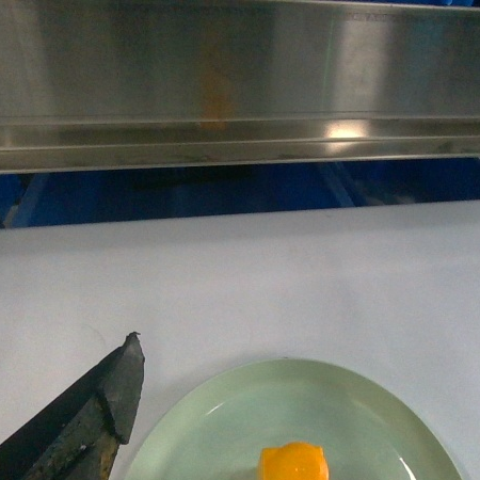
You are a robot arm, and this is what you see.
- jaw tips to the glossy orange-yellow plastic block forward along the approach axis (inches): 1.7
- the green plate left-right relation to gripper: left
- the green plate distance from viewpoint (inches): 9.3
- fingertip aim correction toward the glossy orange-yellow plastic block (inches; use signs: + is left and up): [+0.0, -4.1]
